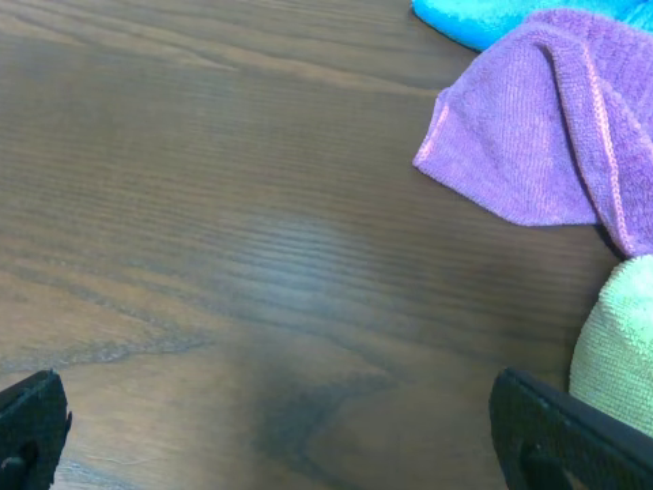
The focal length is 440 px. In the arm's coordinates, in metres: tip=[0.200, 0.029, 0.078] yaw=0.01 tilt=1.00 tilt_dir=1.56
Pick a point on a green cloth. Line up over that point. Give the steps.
Green cloth: pixel (640, 373)
Spot straight below the gripper: (263, 458)
Offset right in the picture ~ 0.141 m
Offset up in the picture ~ 0.028 m
Picture right, in the arm's axes = (cos(yaw), sin(yaw)) = (cos(0.01), sin(0.01)) = (1.000, 0.010)
Picture up, in the arm's axes = (-sin(yaw), cos(yaw)) = (-0.010, 1.000)
Move = offset right * picture right + offset up * picture up = 0.141 * (1.000, 0.010) + 0.028 * (-0.010, 1.000) = (0.141, 0.029) m
Target = tip + move = (0.200, 0.029) + (0.141, 0.029) = (0.341, 0.058) m
Length of the move = sqrt(0.141**2 + 0.029**2) = 0.144 m
Already lined up (within 0.02 m)? 0.144 >= 0.02, so no
